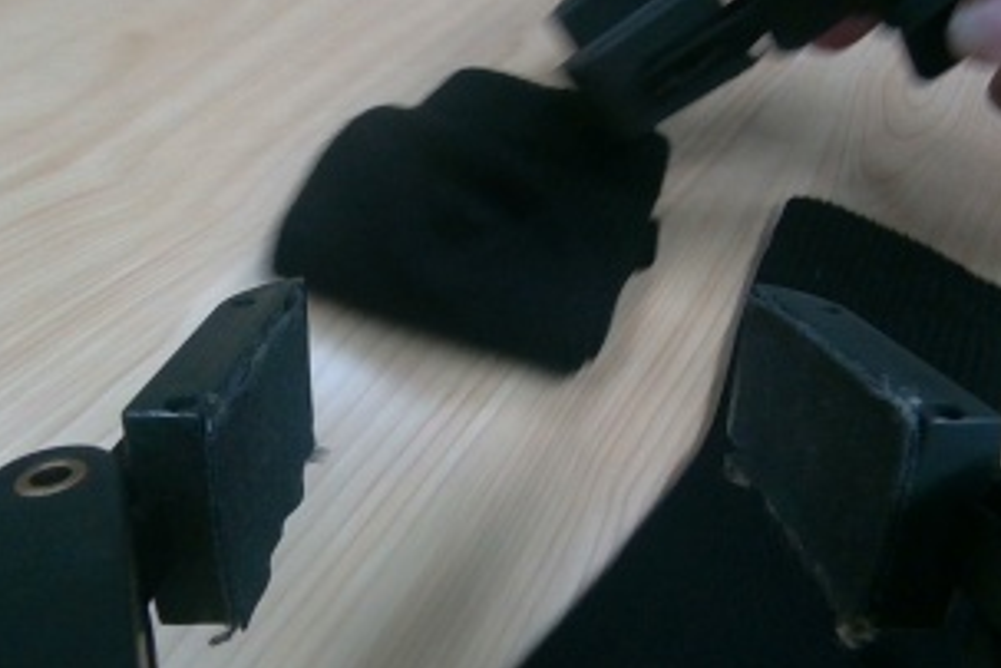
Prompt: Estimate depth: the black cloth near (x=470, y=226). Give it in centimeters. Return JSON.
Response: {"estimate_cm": 19.5}

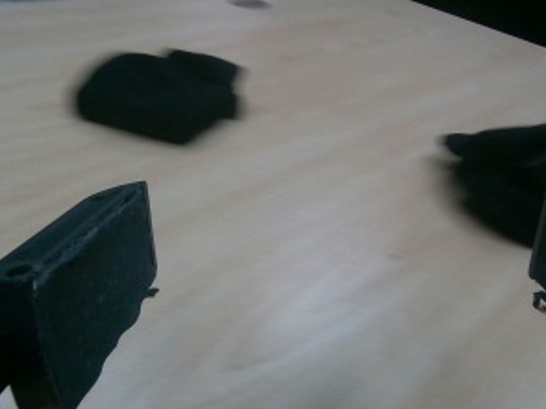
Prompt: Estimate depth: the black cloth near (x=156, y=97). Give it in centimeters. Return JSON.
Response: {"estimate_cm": 24.2}

